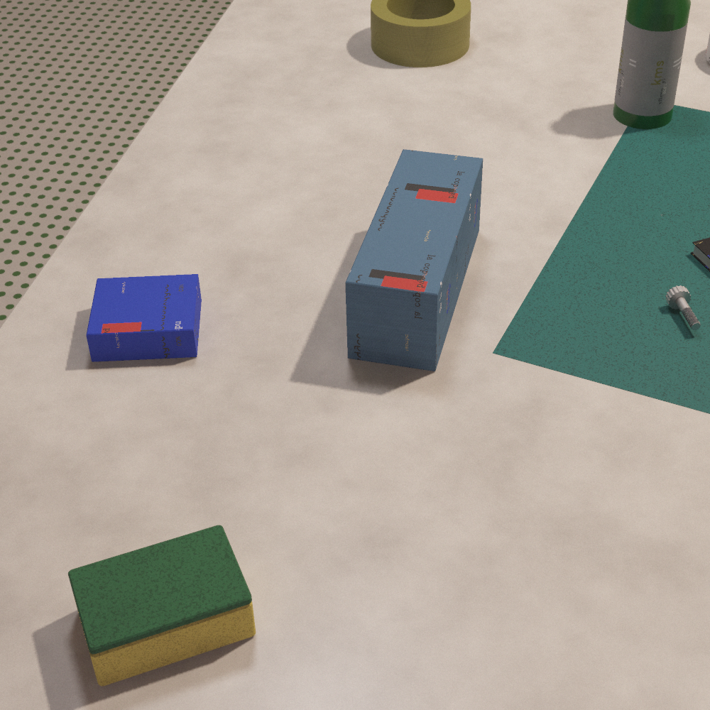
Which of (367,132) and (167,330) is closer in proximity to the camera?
(167,330)

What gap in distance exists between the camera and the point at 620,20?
141.4 centimetres

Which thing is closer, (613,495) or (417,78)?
(613,495)

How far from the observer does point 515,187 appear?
1147 millimetres

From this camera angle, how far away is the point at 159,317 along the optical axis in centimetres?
96.1

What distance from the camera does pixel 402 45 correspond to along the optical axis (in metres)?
1.324

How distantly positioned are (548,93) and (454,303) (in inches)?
15.31

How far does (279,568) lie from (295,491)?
0.069m

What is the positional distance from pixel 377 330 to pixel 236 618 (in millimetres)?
280

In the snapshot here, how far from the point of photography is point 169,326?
0.952m

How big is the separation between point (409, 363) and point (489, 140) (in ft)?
1.175

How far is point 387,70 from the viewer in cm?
133.2

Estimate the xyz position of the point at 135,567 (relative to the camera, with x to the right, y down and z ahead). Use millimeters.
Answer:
(-137, 132, 754)

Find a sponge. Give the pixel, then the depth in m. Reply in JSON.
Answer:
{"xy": [162, 604], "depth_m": 0.732}

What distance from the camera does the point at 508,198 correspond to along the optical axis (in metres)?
1.133

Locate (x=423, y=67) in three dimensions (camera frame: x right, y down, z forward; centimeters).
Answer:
(7.5, -31.7, 133.5)

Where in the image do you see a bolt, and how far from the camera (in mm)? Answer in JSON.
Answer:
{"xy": [681, 302], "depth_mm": 987}

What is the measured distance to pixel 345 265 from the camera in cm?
105.7

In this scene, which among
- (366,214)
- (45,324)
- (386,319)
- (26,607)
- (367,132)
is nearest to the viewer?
(26,607)
